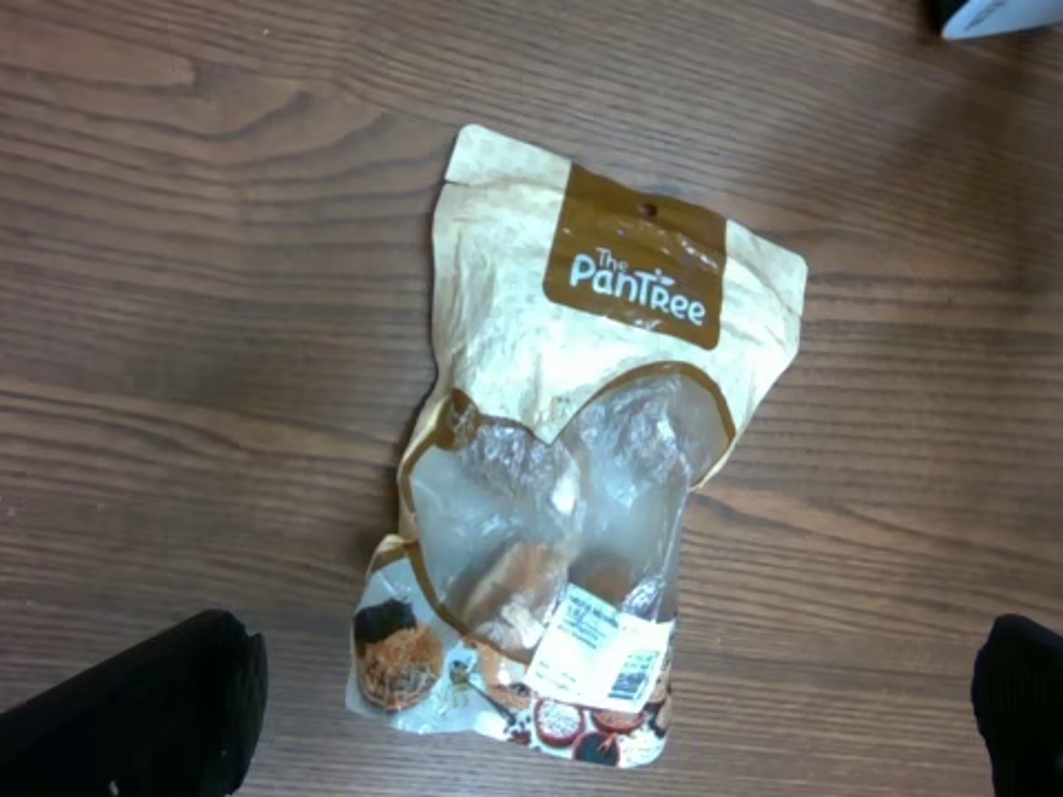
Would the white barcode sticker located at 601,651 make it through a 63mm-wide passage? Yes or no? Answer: Yes.
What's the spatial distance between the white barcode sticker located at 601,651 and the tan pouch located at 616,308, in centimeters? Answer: approx 12.6cm
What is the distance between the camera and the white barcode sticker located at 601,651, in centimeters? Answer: It's about 26.6cm away.
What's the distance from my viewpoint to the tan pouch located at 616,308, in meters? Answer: I'd estimate 0.261m.
